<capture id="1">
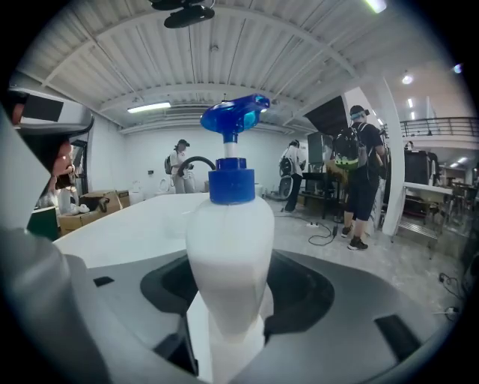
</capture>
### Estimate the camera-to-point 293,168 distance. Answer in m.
2.02 meters

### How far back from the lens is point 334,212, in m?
1.85 meters

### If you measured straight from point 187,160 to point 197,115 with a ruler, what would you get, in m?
3.08 meters

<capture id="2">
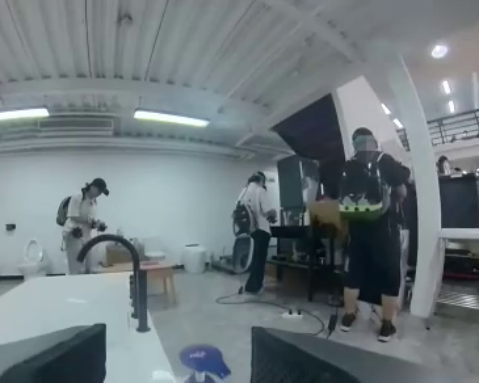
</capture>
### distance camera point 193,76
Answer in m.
2.45 meters

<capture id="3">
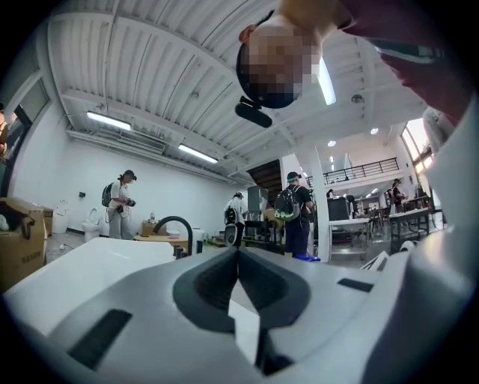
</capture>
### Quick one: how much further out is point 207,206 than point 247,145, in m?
1.05 meters

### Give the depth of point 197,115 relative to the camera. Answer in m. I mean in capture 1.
2.70 meters

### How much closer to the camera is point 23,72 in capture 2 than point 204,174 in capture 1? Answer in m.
2.15 meters

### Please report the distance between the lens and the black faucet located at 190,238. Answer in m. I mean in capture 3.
0.53 meters

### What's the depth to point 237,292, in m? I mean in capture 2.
2.28 meters

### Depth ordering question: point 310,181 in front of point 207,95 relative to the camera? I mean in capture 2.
no

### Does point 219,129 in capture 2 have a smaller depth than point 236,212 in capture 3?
no

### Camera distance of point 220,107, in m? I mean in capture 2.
2.86 meters

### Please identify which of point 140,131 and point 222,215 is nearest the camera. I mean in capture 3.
point 140,131

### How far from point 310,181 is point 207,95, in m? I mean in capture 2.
2.05 meters

